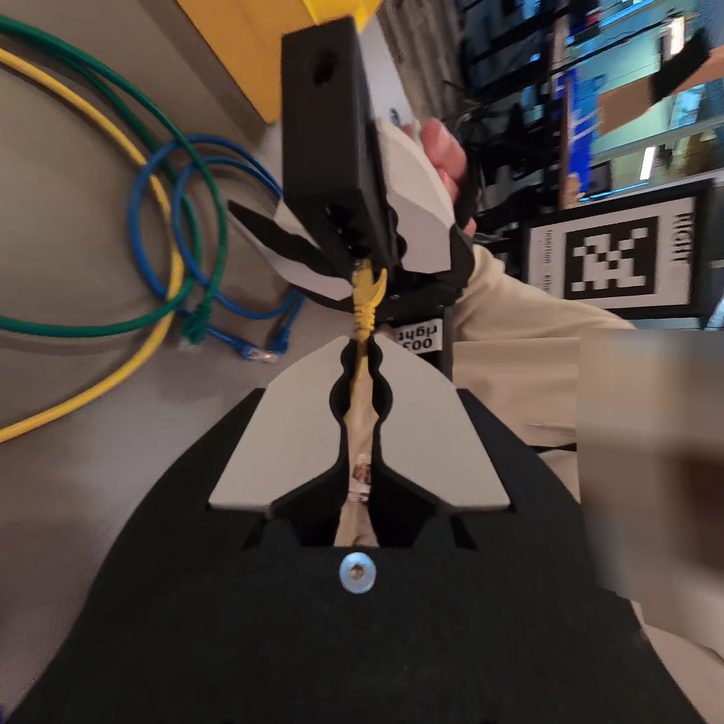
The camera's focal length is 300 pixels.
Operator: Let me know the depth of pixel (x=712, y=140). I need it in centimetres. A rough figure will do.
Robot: About 384 centimetres
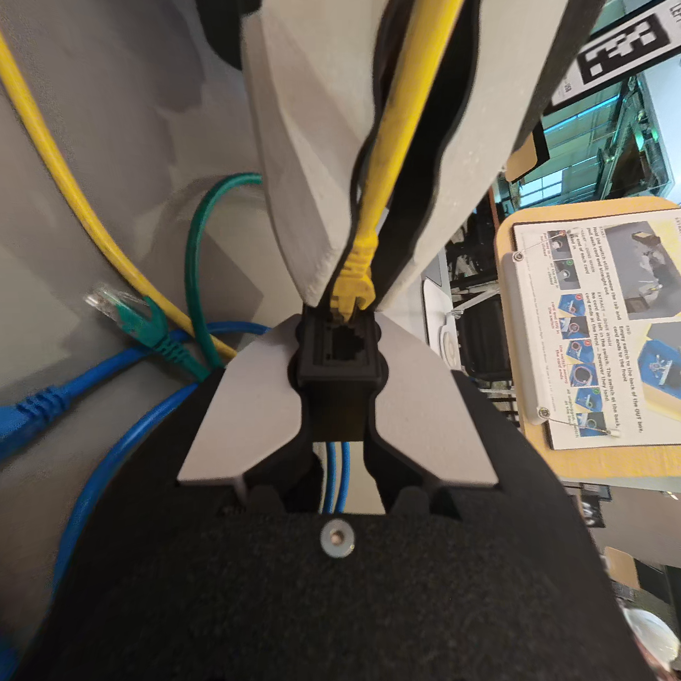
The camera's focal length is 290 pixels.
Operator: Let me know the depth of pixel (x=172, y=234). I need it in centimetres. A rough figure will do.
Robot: About 15 centimetres
